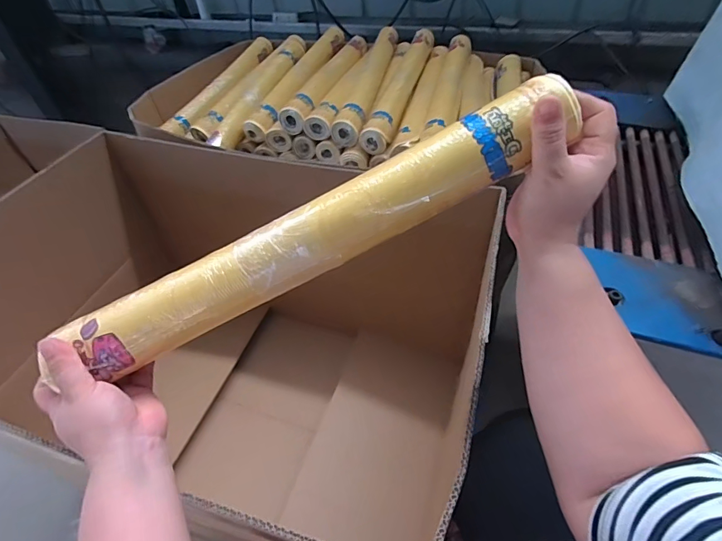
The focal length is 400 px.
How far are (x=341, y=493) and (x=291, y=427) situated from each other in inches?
7.97

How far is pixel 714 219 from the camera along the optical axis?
0.534 m

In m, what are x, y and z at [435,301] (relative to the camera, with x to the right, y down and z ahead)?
(0.217, 0.092, 1.180)

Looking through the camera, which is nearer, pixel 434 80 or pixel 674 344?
pixel 674 344

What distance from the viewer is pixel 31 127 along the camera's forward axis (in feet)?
5.114

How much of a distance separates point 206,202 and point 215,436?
626 millimetres

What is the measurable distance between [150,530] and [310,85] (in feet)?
3.285

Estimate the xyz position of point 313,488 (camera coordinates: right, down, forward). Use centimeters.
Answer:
(-11.7, 53.4, 99.0)

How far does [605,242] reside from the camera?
59.2 centimetres

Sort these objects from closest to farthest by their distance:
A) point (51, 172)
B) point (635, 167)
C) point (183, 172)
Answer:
point (635, 167) < point (51, 172) < point (183, 172)

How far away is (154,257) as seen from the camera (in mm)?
1143

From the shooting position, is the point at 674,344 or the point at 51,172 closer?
the point at 674,344

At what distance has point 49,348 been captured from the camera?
347mm

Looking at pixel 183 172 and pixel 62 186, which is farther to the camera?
pixel 183 172

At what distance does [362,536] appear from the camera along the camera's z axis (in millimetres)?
950

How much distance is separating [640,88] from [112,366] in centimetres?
194.1

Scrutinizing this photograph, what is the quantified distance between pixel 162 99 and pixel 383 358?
94.7cm

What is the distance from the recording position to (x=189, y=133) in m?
1.055

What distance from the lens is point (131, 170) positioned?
3.381ft

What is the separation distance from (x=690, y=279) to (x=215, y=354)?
104.5cm

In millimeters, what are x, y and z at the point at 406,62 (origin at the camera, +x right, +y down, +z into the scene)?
(123, -557, 1083)

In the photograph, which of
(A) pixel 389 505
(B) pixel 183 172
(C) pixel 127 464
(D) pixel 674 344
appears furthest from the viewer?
(B) pixel 183 172

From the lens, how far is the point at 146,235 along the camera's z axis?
1.112 meters
